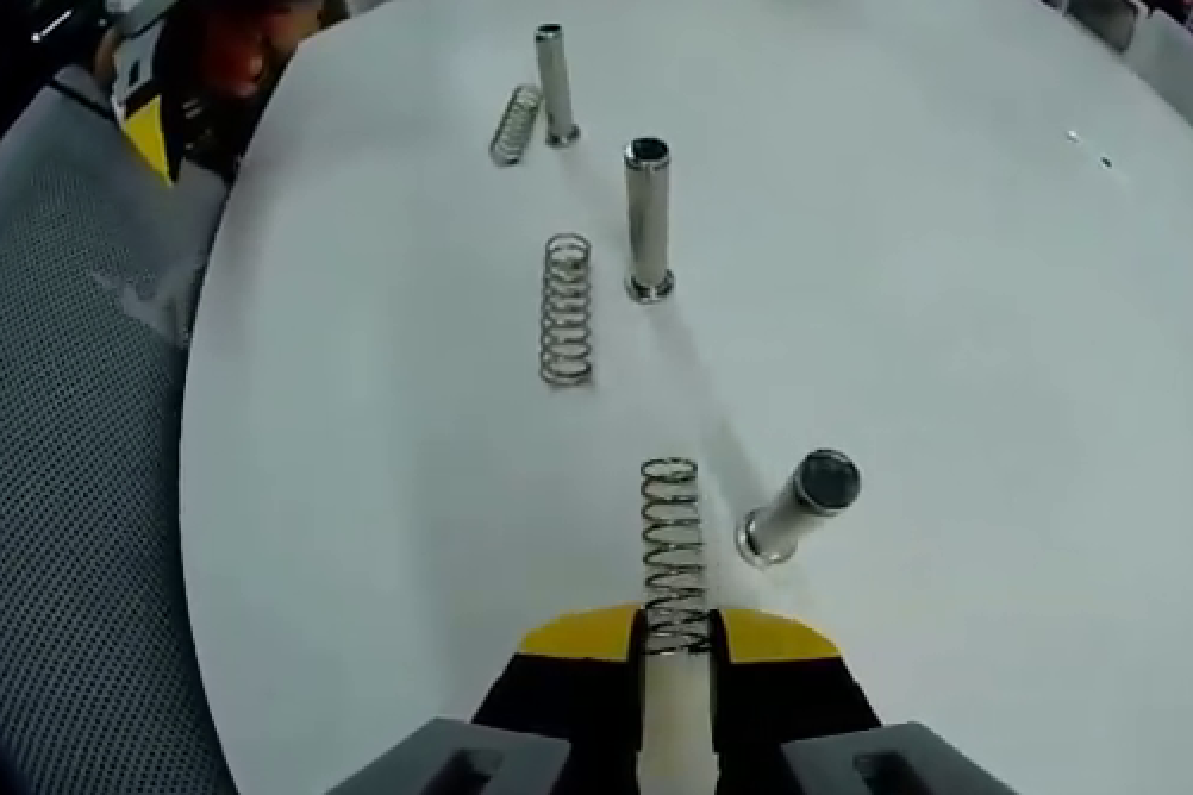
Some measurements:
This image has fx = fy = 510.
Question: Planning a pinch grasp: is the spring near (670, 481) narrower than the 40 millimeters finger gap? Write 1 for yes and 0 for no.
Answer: 1

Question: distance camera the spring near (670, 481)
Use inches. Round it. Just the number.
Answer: 6

